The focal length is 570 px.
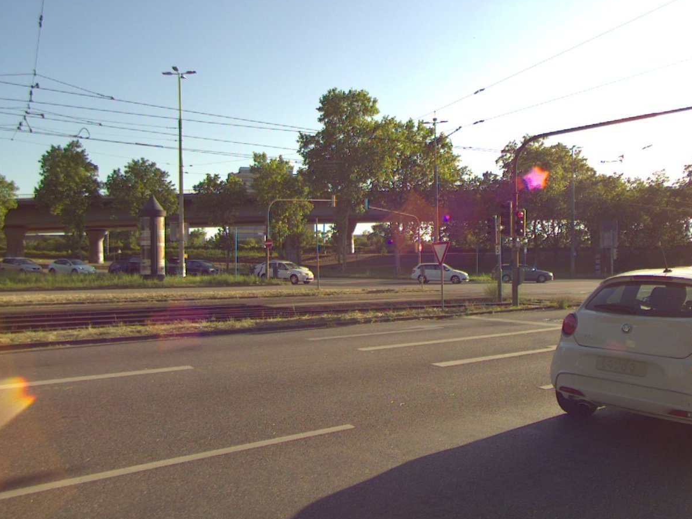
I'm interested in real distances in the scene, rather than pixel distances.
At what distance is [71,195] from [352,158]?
136 ft

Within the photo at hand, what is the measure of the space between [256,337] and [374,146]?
42912 millimetres

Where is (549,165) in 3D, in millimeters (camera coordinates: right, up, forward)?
(27250, 12177, 77744)

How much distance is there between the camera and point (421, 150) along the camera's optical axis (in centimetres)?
6124

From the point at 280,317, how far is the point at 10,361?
20.4 ft

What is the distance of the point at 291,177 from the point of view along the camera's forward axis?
2313 inches

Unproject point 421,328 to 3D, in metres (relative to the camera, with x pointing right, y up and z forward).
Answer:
(1.60, -1.41, 12.27)

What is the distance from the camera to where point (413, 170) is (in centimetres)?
5952

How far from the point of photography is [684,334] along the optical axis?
4.61 m

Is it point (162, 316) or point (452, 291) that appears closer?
point (162, 316)

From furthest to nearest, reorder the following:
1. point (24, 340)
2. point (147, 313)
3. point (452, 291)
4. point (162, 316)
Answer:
point (452, 291), point (147, 313), point (162, 316), point (24, 340)

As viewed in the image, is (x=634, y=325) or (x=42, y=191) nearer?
(x=634, y=325)

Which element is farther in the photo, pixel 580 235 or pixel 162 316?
pixel 580 235

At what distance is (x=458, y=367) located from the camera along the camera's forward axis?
7748 mm

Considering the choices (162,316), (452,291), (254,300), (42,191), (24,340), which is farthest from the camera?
(42,191)

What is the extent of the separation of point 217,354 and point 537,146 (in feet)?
245

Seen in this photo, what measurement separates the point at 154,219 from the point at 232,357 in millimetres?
28543

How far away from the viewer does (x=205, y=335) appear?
1101 cm

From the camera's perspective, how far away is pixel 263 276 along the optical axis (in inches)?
1442

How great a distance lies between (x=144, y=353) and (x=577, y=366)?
626 centimetres

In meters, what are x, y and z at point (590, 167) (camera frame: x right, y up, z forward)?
(31.98, 11.59, 76.17)

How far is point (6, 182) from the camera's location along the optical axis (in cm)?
7843

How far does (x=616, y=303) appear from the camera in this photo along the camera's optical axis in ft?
16.4
